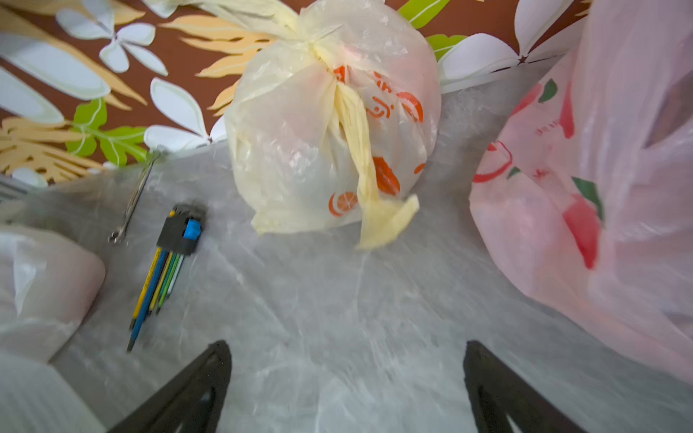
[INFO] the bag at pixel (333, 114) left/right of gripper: left
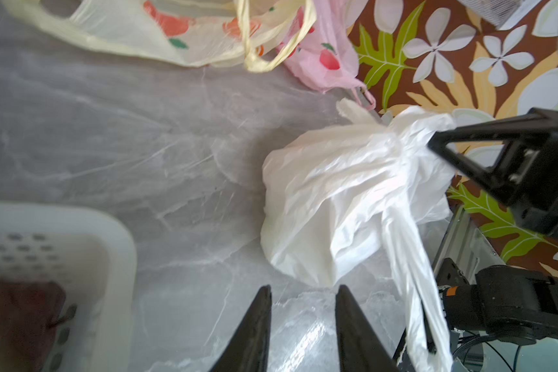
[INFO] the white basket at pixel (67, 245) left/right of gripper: left
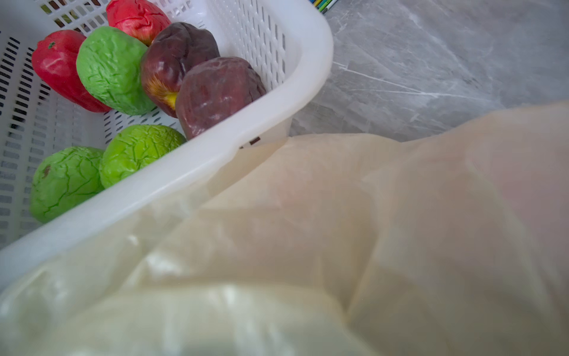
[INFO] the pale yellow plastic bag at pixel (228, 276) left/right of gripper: left
